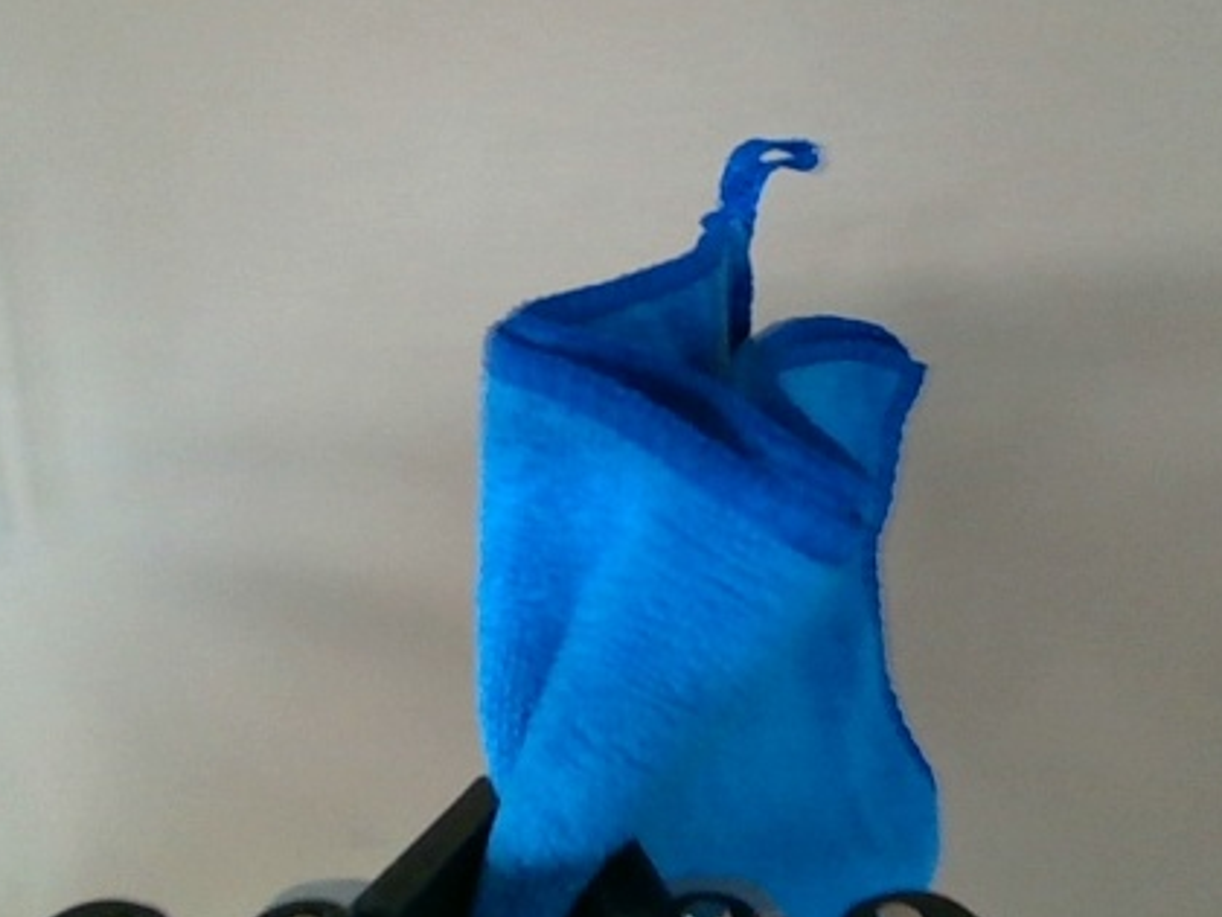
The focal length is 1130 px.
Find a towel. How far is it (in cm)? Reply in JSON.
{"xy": [685, 697], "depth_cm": 11.9}
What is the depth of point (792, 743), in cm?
13.6
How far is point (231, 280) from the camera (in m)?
0.63
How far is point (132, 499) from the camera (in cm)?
74.8
